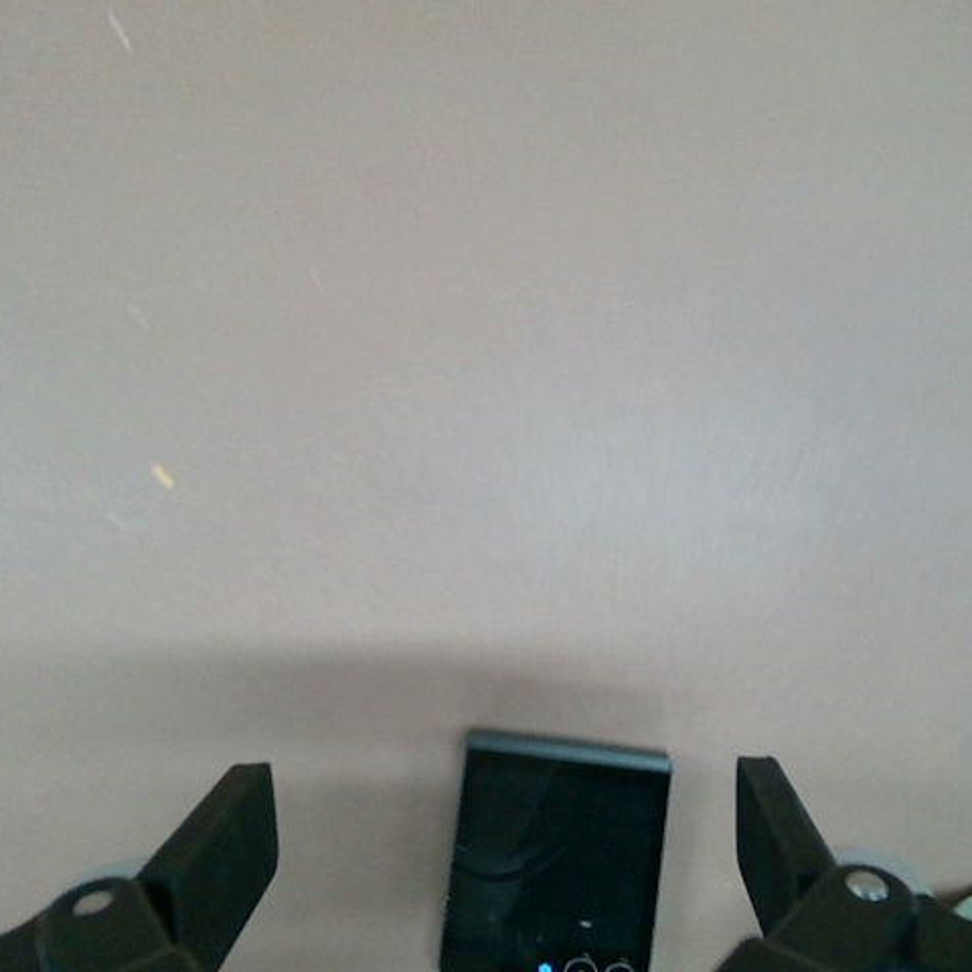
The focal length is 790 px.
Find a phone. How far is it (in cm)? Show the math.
Position in the image: (559, 851)
Edge pixels: (453, 849), (658, 873)
Span in the image = √((658 - 453)² + (873 - 849)²) = 206 px
Real span ≈ 7.1 cm
Depth = focal length × real span / span in the image = 790 × 7.1 / 206 = 27.2 cm
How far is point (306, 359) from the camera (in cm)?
29.0
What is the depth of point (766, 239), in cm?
29.4
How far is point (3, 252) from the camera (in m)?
0.292
